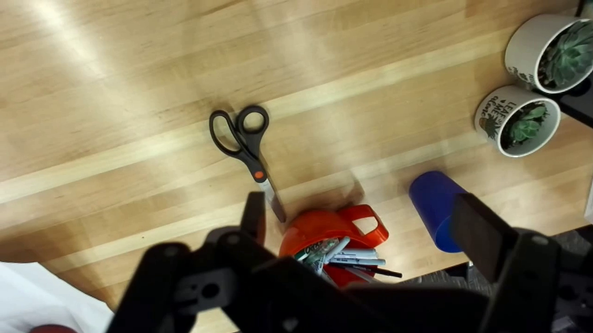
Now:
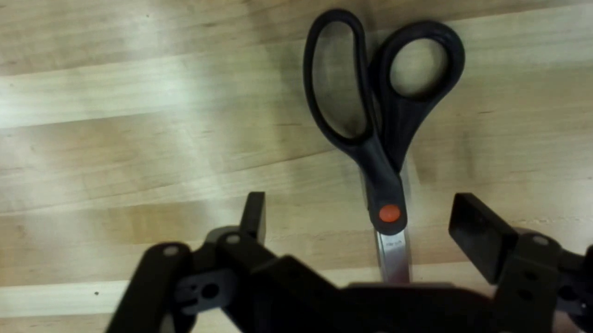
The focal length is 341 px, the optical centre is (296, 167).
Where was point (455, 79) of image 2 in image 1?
[267, 123]
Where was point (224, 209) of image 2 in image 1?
[193, 188]
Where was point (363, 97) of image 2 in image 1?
[236, 136]
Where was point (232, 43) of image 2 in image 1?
[180, 126]
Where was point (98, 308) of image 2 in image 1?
[144, 244]
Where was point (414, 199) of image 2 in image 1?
[270, 166]
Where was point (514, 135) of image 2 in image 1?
[299, 135]
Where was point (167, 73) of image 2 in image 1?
[156, 141]
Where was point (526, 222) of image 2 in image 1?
[316, 164]
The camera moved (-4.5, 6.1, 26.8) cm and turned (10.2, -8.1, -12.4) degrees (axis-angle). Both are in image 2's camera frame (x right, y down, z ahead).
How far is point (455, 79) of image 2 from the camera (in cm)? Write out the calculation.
Same point in image 1: (267, 123)
Lens distortion: small
Without the rotation = (267, 123) rotated by (-10.2, 8.1, 12.4) degrees = (319, 184)
Shift in x = 319 - 455 = -136 px
Pixels from centre = 319 - 296 = 23 px
Depth = (focal length × move right - pixels from centre × move ahead) / shift = (341 × (-4.5) - 23 × 26.8) / (-136) = (-1534.5 - 616.4) / (-136) = -2150.9 / (-136) = 15.8 cm
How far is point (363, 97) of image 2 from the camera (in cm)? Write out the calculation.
Same point in image 1: (236, 136)
Lens distortion: small
Without the rotation = (236, 136) rotated by (-10.2, 8.1, 12.4) degrees = (286, 190)
Shift in y = 190 - 97 = 93 px
Pixels from centre = 190 - 167 = 23 px
Depth = (focal length × move down - pixels from centre × move ahead) / shift = (341 × 6.1 - 23 × 26.8) / 93 = (2080.1 - 616.4) / 93 = 1463.7 / 93 = 15.7 cm
